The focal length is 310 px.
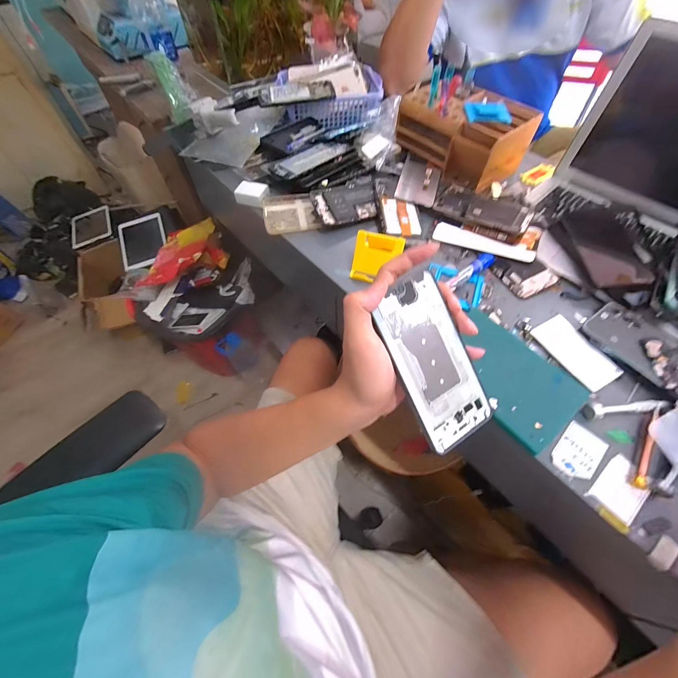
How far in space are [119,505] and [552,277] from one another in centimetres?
57.3

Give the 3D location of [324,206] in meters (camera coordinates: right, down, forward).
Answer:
(-0.024, -0.225, 0.518)

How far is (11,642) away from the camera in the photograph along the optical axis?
142 millimetres

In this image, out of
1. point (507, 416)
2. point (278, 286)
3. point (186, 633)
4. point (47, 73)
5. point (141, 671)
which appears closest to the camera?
point (141, 671)

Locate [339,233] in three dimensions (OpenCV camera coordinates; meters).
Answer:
(0.002, -0.181, 0.523)

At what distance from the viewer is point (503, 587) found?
49.4 cm

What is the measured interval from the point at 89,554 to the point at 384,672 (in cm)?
42.8

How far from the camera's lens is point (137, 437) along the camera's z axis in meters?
0.442

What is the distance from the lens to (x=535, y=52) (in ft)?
2.559

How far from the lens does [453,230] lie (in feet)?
1.681

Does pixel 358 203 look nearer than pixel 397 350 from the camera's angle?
No

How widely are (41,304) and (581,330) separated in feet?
6.097

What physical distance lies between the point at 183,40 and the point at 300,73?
0.501m

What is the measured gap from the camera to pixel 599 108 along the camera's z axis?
485 mm

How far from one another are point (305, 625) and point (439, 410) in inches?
10.70

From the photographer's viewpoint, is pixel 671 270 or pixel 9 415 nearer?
pixel 671 270

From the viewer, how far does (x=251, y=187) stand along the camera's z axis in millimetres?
552

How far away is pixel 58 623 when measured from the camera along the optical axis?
0.157m

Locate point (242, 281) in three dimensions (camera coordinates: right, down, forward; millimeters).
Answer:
(-296, -176, 939)

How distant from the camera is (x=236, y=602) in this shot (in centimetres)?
24.5

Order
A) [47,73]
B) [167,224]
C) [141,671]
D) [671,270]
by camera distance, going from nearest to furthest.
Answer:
1. [141,671]
2. [671,270]
3. [167,224]
4. [47,73]

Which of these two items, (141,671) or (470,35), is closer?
(141,671)

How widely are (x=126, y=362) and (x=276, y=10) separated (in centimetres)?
121.5
